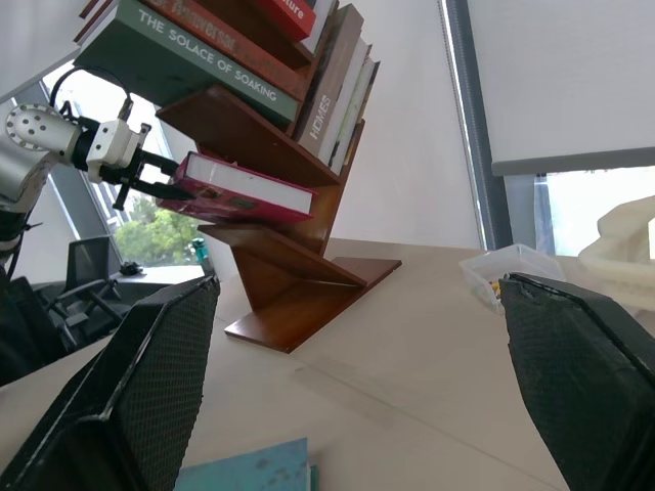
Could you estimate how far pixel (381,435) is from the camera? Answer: approximately 0.342m
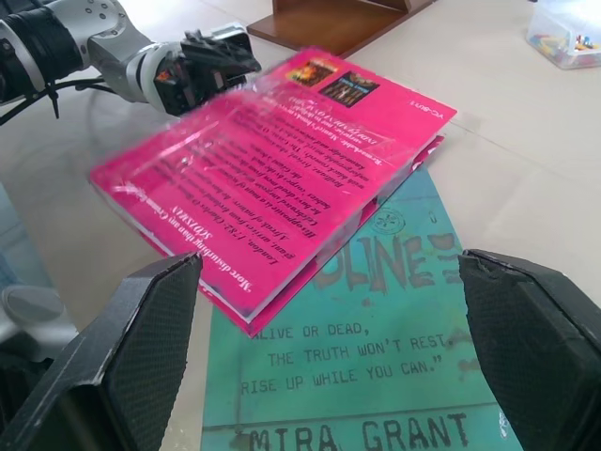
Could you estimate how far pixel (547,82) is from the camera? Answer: approximately 0.375m
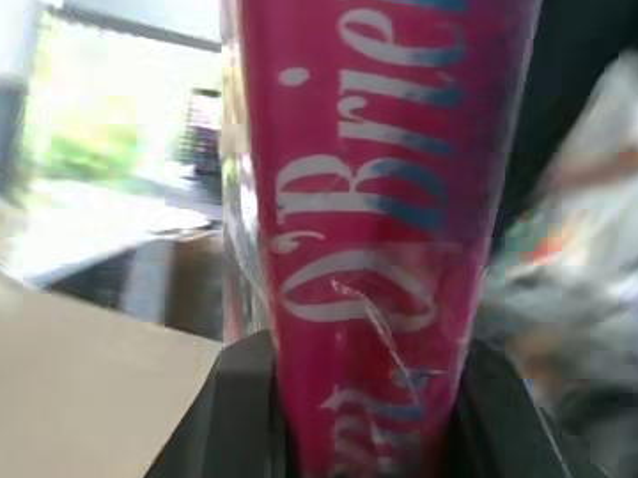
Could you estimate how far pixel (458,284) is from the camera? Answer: approximately 0.063m
